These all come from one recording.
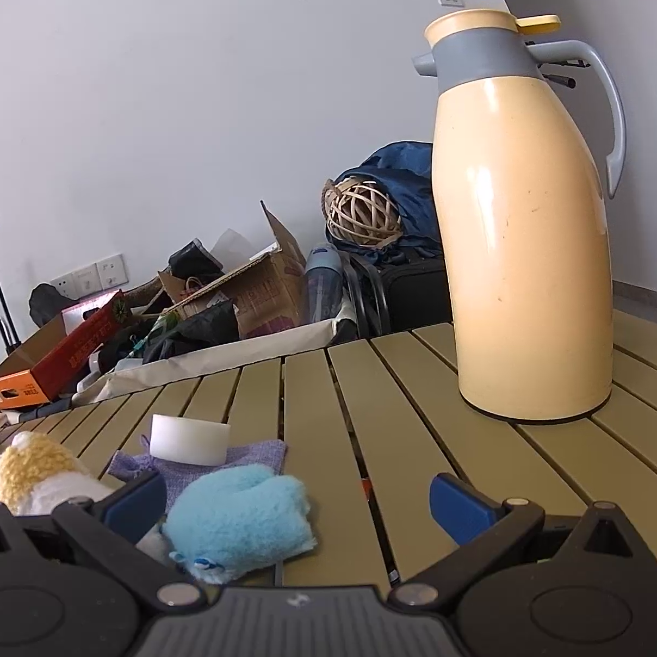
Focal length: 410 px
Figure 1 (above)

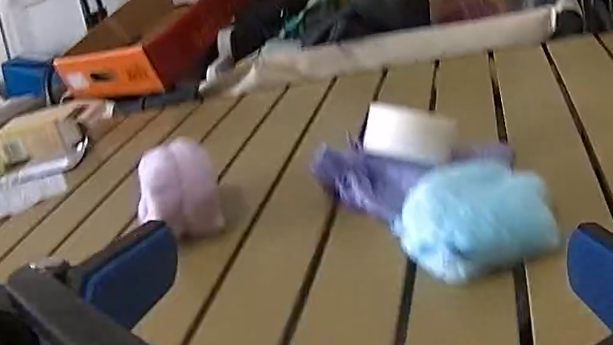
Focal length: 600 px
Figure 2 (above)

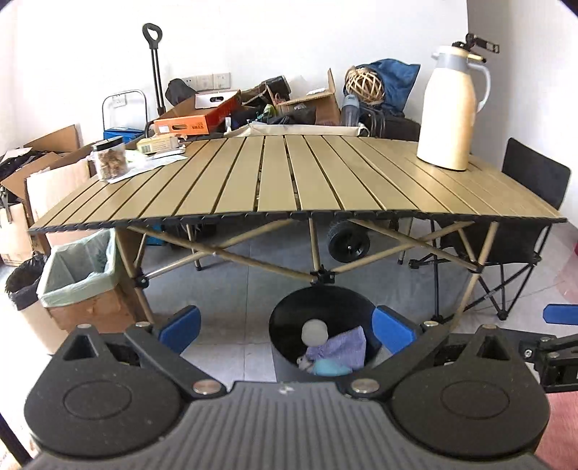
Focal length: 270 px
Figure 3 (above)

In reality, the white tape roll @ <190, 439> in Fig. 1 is 3.2 centimeters wide.
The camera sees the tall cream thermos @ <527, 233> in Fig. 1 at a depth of 21.7 centimeters.
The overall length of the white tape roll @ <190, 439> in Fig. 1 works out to 5.9 centimeters.
